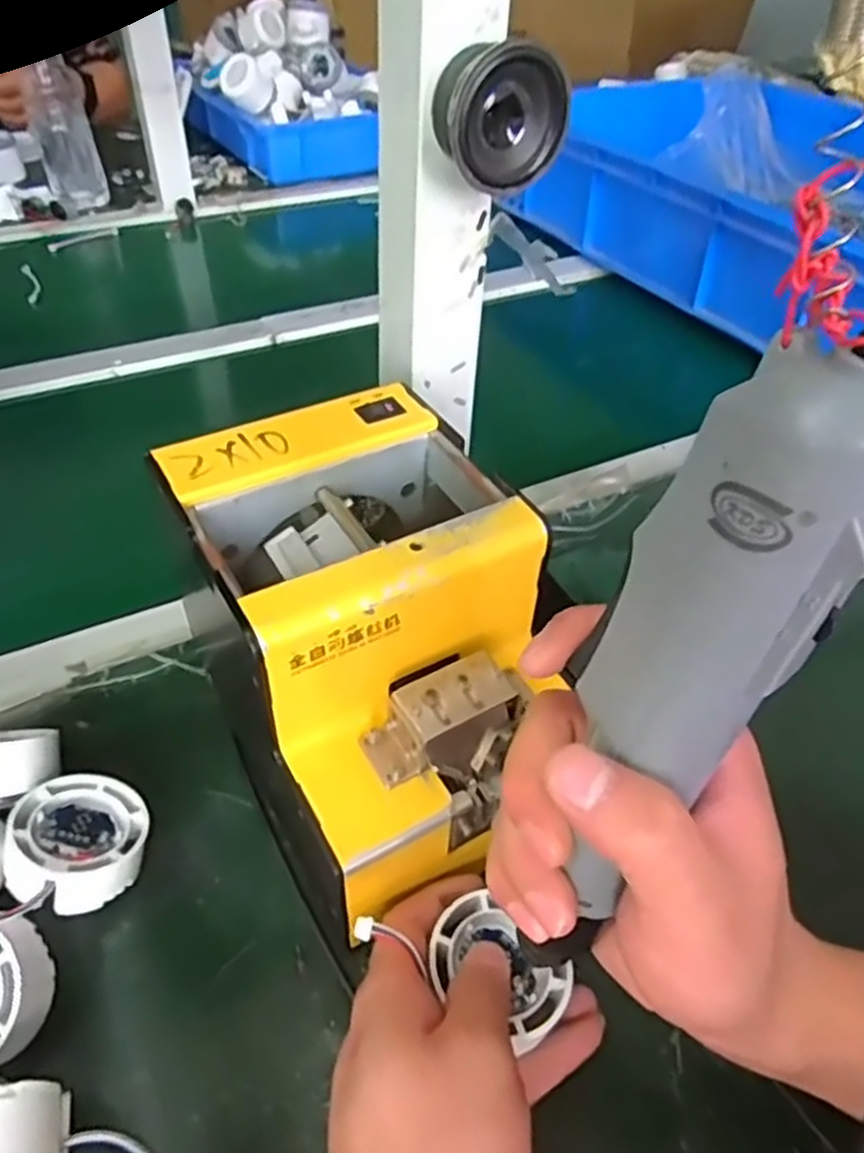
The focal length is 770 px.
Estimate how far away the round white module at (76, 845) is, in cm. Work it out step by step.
Edges: (3, 841), (147, 841)
Real span ≈ 6.1 cm
Span in the image = 147 - 3 = 144 px
Depth = focal length * real span / span in the image = 770 * 6.1 / 144 = 32.6 cm
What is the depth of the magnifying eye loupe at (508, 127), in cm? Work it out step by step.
Edges: (500, 41), (499, 197)
Real span ≈ 6.3 cm
Span in the image = sqrt((500 - 499)^2 + (197 - 41)^2) = 156 px
Depth = focal length * real span / span in the image = 770 * 6.3 / 156 = 31.1 cm
